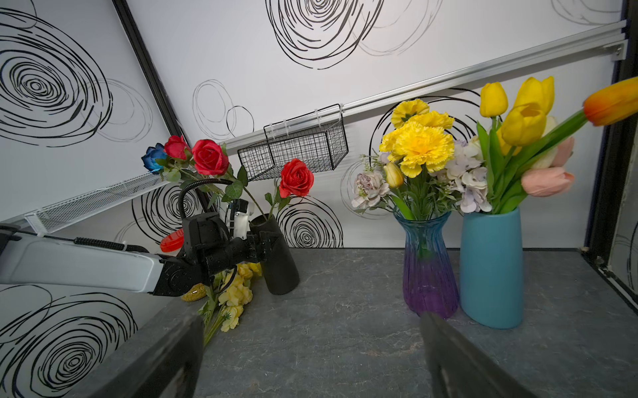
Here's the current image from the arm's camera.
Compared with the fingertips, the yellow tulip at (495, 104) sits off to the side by 25.8 centimetres right.
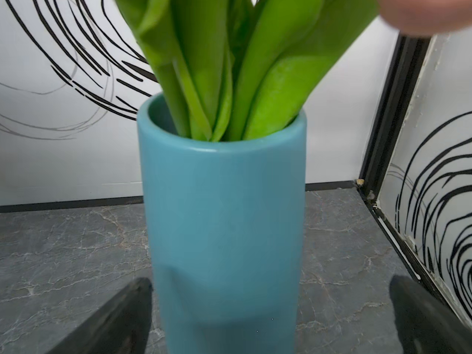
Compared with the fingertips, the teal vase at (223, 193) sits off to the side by 1.8 centimetres left.
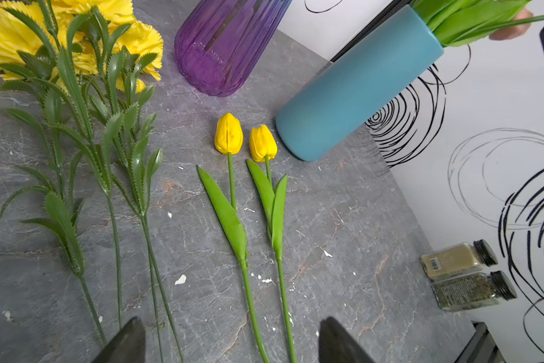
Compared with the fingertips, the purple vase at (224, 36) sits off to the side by 1.1 centimetres left.
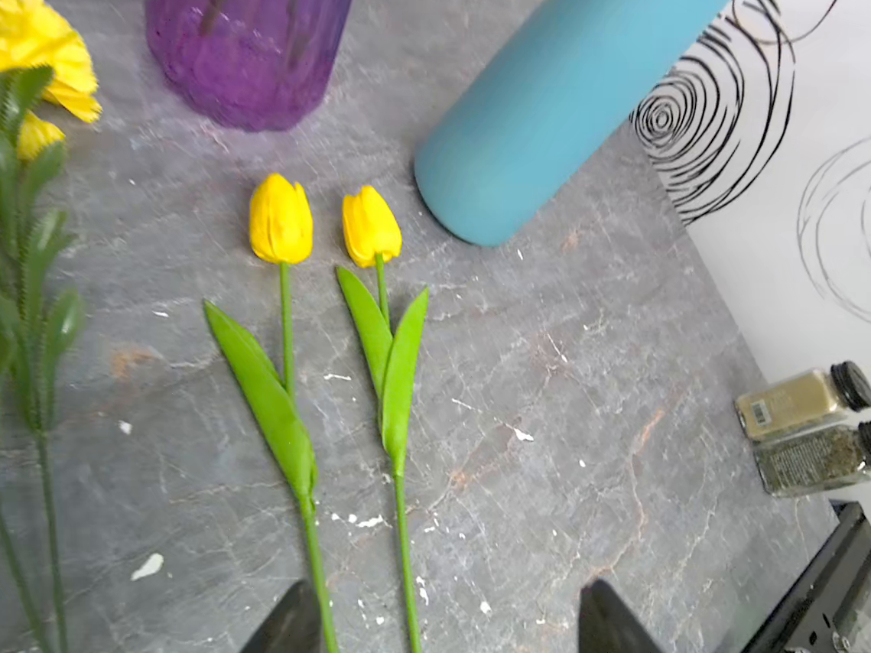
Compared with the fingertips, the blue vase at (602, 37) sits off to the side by 8.2 centimetres right.
